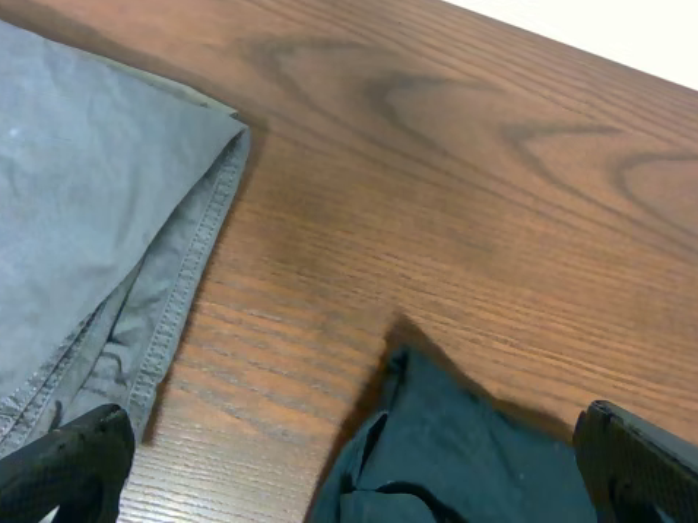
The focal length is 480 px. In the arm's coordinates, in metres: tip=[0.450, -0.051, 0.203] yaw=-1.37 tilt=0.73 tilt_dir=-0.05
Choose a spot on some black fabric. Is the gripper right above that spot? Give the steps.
Black fabric: pixel (441, 462)
Spot straight below the gripper: (281, 394)
Offset right in the image ≈ 0.102 m
Offset up in the image ≈ -0.041 m
Image right, in the arm's axes = (cos(yaw), sin(yaw)) = (cos(-1.37), sin(-1.37)) = (0.199, -0.980)
Image up, in the arm's axes = (-sin(yaw), cos(yaw)) = (0.980, 0.199)
Move = offset right × image right + offset up × image up = 0.102 × (0.199, -0.980) + (-0.041) × (0.980, 0.199) = (-0.020, -0.108) m
Target = tip + move = (0.450, -0.051) + (-0.020, -0.108) = (0.430, -0.159) m
Length of the move = √((-0.020)² + (-0.108)²) = 0.110 m
Lined up (within 0.02 m)? 0.110 ≥ 0.02, so no
